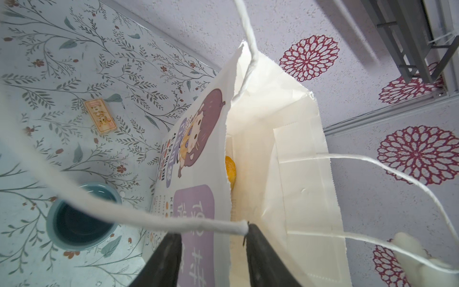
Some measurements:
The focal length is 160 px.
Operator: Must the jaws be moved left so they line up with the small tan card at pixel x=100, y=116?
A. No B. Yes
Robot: B
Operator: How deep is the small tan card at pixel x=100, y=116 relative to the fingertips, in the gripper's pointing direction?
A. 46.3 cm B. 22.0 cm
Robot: B
